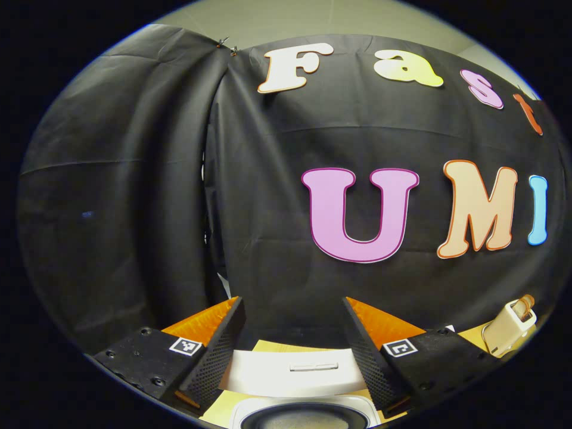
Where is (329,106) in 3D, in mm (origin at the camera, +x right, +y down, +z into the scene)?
(111, -330, 424)

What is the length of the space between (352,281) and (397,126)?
0.476 meters

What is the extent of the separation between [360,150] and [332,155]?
0.245 ft

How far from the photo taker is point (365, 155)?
1.359 feet

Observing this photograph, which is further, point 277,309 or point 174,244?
point 277,309

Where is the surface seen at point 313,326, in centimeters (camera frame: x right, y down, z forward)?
(8.2, 40.0, 49.6)

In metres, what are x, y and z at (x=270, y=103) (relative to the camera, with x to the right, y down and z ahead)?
(-0.052, -0.374, 0.479)

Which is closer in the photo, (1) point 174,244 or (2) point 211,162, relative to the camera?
(1) point 174,244

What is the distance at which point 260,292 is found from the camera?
51.3 cm

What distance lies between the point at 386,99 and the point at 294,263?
1.851 feet

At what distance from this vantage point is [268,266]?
1.656ft

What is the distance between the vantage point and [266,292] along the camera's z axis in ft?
1.684

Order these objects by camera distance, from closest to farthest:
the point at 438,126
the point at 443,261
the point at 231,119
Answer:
the point at 438,126
the point at 443,261
the point at 231,119

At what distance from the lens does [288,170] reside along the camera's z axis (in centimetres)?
49.0

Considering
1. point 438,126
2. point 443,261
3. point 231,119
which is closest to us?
point 438,126

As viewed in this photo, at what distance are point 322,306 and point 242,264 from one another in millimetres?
271

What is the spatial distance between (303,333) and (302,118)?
0.735 m

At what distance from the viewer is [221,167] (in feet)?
1.596

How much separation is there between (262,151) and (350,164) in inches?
9.32

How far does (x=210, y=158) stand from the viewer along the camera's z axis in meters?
0.492

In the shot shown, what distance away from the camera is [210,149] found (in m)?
0.489

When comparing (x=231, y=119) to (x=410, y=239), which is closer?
(x=410, y=239)

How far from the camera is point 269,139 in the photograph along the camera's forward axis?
490 mm
